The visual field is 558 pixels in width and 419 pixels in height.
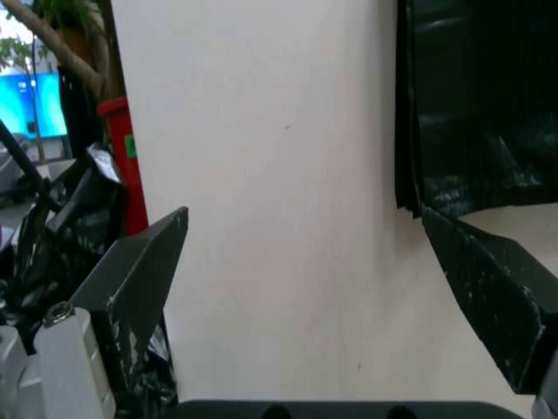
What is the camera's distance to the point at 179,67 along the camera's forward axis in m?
0.460

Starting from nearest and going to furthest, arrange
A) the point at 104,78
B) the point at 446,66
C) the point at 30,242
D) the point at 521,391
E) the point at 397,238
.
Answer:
the point at 521,391 → the point at 446,66 → the point at 397,238 → the point at 30,242 → the point at 104,78

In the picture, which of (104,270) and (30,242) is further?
(30,242)

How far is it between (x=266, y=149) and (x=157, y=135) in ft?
0.636

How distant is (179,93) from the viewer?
46.7 cm

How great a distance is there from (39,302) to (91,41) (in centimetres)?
62.1

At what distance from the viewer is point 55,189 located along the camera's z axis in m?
0.655

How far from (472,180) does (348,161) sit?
16.1 cm

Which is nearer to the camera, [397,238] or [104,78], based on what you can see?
[397,238]

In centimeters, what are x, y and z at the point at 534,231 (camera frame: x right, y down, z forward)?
(36.4, 2.1, 40.5)

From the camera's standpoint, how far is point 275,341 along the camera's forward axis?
1.668 ft

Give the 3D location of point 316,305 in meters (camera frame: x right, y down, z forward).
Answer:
(0.062, 0.119, 0.482)

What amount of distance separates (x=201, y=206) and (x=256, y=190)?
3.98 inches

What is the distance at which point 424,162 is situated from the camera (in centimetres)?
36.1

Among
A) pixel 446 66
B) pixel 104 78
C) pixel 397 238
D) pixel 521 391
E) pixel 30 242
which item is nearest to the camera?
pixel 521 391

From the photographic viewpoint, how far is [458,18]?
32.7cm

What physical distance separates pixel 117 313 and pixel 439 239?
0.111 m

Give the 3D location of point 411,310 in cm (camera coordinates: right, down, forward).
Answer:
(21.0, 11.9, 45.5)

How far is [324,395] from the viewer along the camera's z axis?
1.676 feet

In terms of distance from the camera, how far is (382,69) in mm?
400

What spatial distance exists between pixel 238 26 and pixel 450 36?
0.935 ft

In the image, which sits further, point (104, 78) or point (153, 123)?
point (104, 78)

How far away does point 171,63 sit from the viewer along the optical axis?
46.1 centimetres
